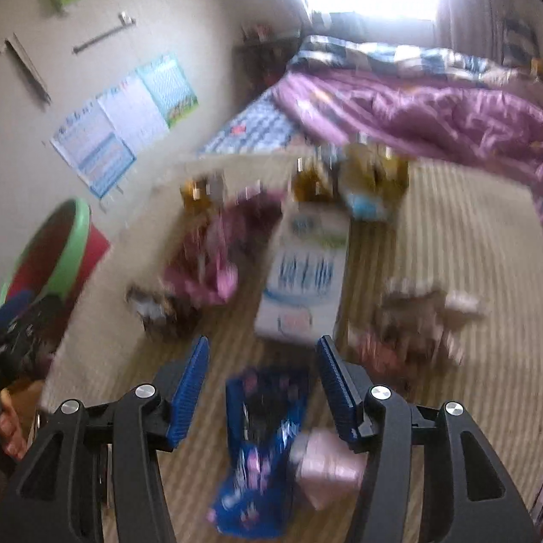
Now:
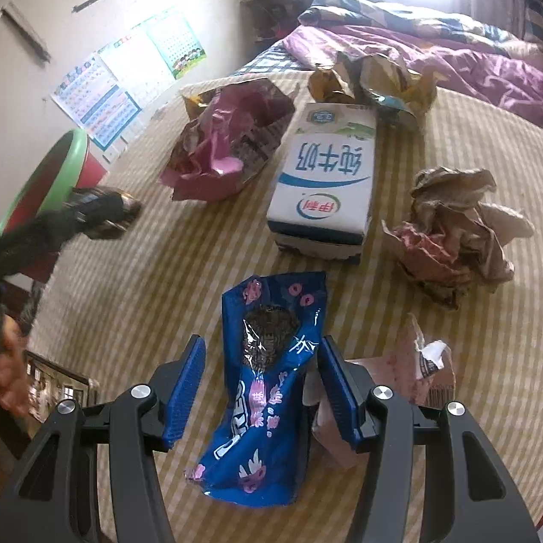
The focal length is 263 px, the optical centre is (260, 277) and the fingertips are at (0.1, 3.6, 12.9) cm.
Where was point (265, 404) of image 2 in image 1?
[259, 469]
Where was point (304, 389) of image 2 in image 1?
[290, 452]
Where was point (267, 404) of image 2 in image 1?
[260, 469]
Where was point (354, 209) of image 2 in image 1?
[323, 323]
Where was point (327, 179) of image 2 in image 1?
[303, 293]
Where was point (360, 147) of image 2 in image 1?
[333, 257]
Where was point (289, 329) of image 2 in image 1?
[278, 411]
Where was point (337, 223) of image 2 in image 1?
[309, 338]
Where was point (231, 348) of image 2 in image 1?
[233, 426]
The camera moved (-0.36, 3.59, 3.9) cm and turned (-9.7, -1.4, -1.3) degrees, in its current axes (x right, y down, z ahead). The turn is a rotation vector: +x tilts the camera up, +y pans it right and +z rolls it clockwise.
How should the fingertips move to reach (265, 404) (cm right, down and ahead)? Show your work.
Match in image 1: (259, 469)
Lens distortion: too large to triangulate
Depth ~ 11.0 cm
Right of the camera ~ 0.2 cm
Down from the camera ~ 5.7 cm
Offset = (right, down, depth) - fingertips = (0.2, 5.7, 11.0) - (0.1, 3.6, 12.9) = (0.1, 2.1, -1.9) cm
Is that point where the fingertips would close? maybe
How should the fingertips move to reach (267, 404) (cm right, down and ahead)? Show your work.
Match in image 1: (260, 469)
Lens distortion: too large to triangulate
Depth ~ 11.0 cm
Right of the camera ~ 0.3 cm
Down from the camera ~ 5.7 cm
Offset = (right, down, depth) - fingertips = (0.3, 5.7, 11.0) - (0.1, 3.6, 12.9) = (0.2, 2.1, -1.9) cm
Is that point where the fingertips would close? maybe
